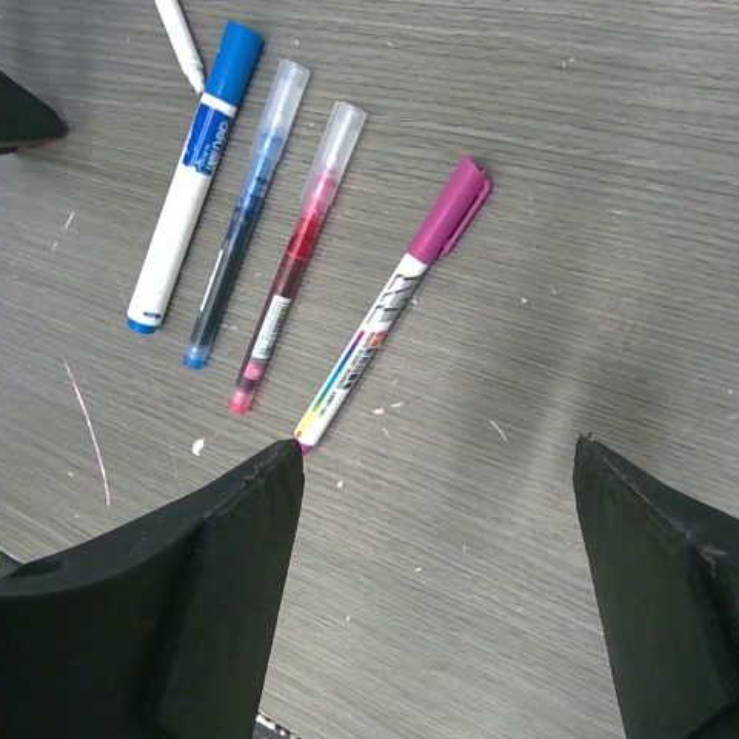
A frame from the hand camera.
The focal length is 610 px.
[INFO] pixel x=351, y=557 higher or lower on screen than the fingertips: Lower
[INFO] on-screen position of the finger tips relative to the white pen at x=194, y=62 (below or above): Below
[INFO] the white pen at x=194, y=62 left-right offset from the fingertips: Left by 107 millimetres
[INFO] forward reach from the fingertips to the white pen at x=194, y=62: 195 millimetres
